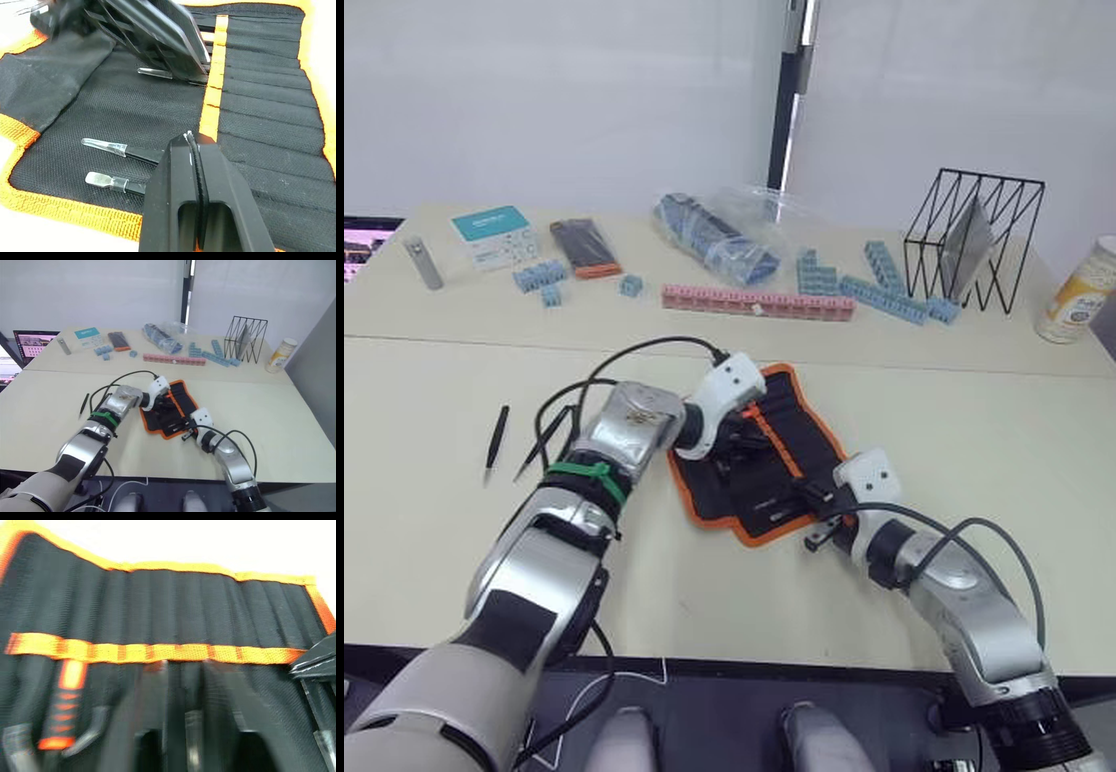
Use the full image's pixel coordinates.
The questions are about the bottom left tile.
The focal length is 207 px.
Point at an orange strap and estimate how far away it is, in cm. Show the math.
Location: (157, 652)
Edge pixels: (9, 645), (293, 661)
Span in the image = sqrt((293 - 9)**2 + (661 - 645)**2) = 284 px
Real span ~ 14.2 cm
Depth = focal length * real span / span in the image = 207 * 14.2 / 284 = 10.3 cm
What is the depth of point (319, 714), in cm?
10.2
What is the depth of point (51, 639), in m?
0.097
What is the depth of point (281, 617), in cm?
12.9
